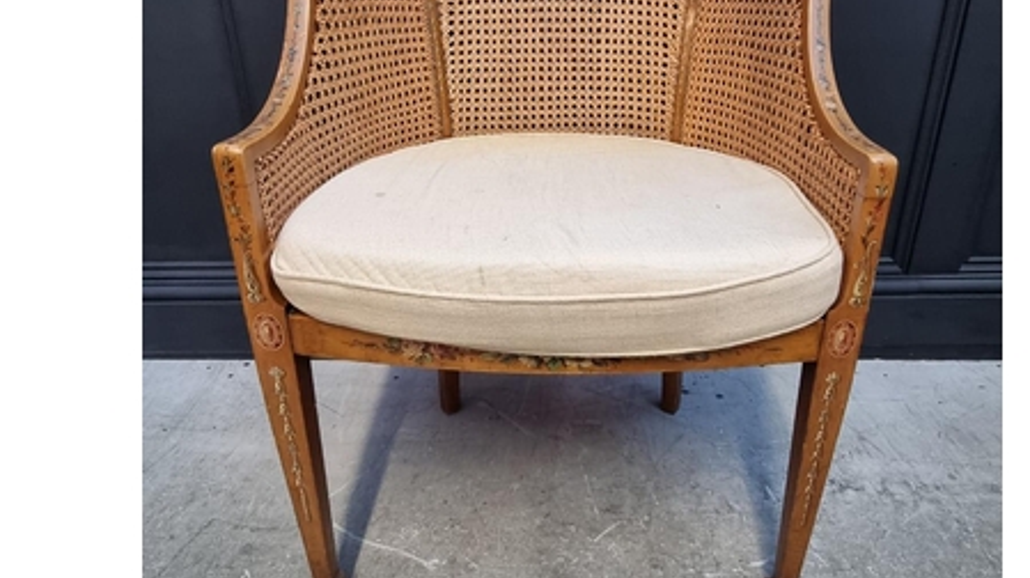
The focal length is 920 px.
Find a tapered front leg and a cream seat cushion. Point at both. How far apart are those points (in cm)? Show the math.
Tapered front leg: pixel (808, 469), depth ≈ 86.3 cm
Cream seat cushion: pixel (560, 248), depth ≈ 75.3 cm
Difference in the image plane ≈ 31.1 cm
Depth difference = 86.3 - 75.3 = 11.0 cm
Total distance = √(difference in the image plane² + depth difference²) = √(31.1² + 11.0²) = 33.0 cm
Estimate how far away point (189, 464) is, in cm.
114.6
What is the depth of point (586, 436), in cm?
119.9
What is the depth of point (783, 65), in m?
0.923
